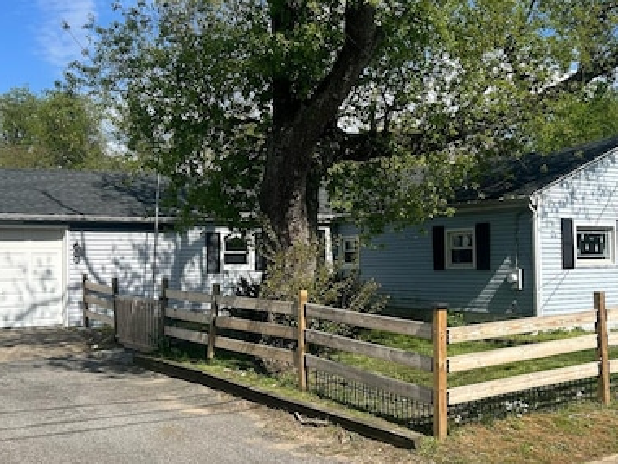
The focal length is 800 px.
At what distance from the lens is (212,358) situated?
11.7 meters

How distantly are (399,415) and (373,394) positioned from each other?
1.02 meters

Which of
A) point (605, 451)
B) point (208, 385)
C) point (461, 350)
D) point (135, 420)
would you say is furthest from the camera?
point (461, 350)

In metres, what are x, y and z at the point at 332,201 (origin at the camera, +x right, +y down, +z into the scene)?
(0.44, -0.57, 14.69)

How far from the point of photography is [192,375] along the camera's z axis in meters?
10.9

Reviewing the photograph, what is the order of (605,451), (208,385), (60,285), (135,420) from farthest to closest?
(60,285) > (208,385) > (135,420) > (605,451)

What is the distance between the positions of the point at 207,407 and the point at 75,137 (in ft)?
122

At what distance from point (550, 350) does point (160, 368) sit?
5.92 meters

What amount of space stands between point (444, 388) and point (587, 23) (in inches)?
479

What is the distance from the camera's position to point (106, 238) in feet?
61.8

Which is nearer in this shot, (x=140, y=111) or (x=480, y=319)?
(x=140, y=111)

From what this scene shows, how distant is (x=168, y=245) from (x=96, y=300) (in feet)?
10.2

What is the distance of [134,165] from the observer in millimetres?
14855

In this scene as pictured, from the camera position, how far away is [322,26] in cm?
1113

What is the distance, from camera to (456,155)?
13.7 m

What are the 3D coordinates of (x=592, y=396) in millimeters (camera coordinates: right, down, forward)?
(3229, 1869, 9021)

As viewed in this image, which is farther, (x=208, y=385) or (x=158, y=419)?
(x=208, y=385)

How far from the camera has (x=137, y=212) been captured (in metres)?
19.4

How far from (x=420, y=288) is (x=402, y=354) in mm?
11843

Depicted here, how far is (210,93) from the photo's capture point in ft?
42.8

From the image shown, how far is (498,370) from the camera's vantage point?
1130 centimetres

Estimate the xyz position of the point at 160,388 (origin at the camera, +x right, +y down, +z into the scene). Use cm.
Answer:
(-196, 206, 1060)

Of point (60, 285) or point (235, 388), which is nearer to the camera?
point (235, 388)
